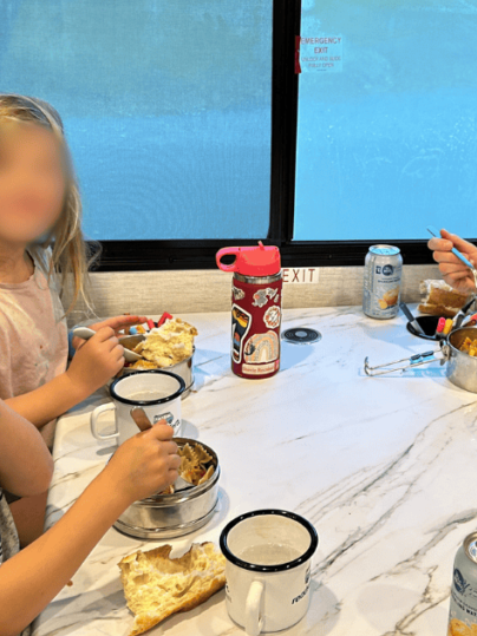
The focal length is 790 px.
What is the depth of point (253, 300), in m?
1.441
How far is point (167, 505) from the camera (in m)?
1.021
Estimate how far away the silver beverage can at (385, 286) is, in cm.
180.2
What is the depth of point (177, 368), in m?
1.405
